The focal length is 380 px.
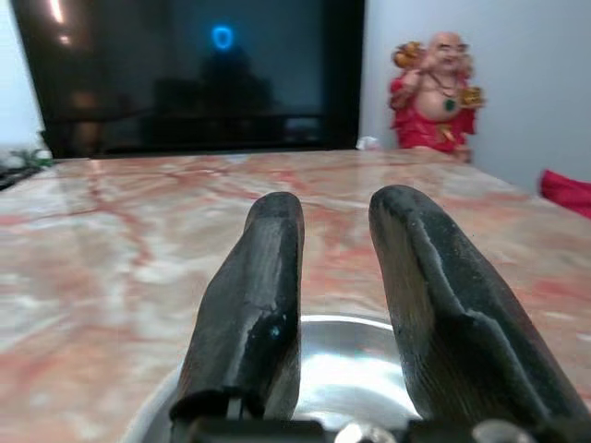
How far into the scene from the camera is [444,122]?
4.393 ft

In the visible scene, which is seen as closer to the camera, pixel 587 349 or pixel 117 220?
pixel 587 349

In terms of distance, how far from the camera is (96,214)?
488mm

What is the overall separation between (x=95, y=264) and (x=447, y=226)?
1.225 feet

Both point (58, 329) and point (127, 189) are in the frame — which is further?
point (127, 189)

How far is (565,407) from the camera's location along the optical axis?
65 millimetres

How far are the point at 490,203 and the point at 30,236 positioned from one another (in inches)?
22.91

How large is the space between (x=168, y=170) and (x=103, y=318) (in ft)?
1.54

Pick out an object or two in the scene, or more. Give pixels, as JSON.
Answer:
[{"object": "plate", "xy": [351, 374]}]

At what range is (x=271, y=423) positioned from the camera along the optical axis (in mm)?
67

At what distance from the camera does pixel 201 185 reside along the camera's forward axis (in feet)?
1.98

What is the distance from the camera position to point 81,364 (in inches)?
9.37

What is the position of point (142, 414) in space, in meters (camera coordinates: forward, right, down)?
(0.174, -0.073, 0.092)

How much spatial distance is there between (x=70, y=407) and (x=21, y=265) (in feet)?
0.75

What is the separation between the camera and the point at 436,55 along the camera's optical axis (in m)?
1.29

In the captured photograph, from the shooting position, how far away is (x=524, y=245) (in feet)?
1.25

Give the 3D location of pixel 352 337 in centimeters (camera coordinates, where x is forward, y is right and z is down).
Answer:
(21.2, 3.2, 6.7)

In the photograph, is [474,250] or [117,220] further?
[117,220]
